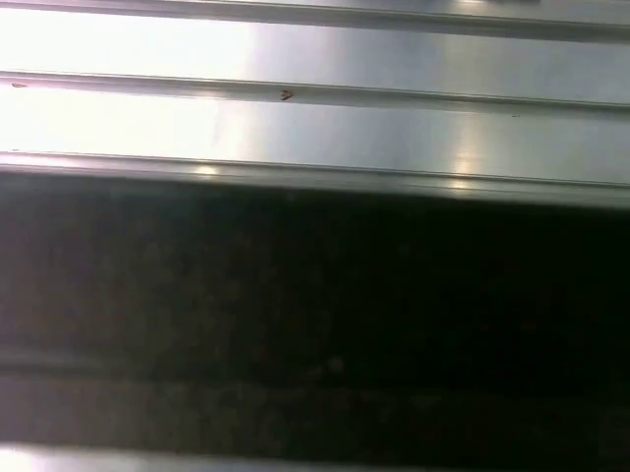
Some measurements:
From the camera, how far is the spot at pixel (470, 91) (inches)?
Maybe 7.5 inches.

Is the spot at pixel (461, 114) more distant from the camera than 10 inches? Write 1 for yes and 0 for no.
0

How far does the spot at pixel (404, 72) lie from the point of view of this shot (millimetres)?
That's 191 millimetres.

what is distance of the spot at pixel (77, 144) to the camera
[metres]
Close to 0.193 metres.

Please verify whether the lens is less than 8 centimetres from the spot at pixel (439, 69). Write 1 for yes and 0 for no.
0

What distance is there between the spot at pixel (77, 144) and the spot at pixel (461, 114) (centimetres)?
roughly 19.2 centimetres

